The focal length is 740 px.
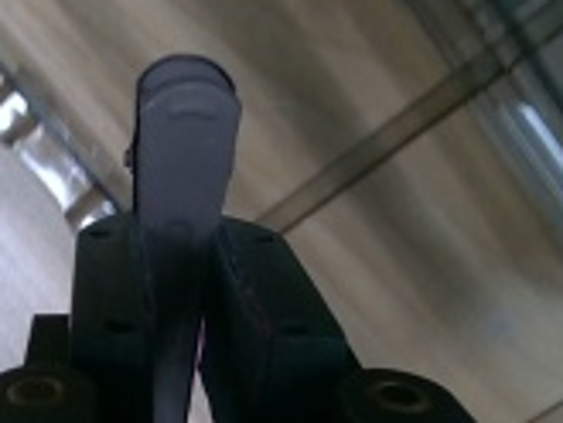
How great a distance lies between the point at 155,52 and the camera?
0.176m

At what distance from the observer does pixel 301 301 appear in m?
0.084

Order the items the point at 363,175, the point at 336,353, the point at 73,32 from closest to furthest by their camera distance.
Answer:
the point at 336,353, the point at 73,32, the point at 363,175

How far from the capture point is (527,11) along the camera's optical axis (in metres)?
0.192

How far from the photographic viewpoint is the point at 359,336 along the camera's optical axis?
20.0 centimetres

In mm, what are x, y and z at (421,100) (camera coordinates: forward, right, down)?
(191, 32, -26)

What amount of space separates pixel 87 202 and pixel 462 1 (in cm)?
10.5

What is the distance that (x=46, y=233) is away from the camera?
17.8cm

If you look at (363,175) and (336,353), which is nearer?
(336,353)

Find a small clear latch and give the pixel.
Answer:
[42,151]

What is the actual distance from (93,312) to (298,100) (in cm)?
11.6

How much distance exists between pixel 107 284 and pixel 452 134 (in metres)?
0.128

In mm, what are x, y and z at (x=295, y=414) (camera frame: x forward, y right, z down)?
(79, 1, 21)

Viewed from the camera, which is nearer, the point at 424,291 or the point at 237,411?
the point at 237,411

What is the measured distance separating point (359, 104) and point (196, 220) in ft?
0.335

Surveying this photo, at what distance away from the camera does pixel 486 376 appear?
0.685 ft

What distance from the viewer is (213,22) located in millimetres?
178

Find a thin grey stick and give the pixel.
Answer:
[185,141]

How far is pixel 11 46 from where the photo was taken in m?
0.169

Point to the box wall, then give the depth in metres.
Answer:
[349, 49], 0.185 metres
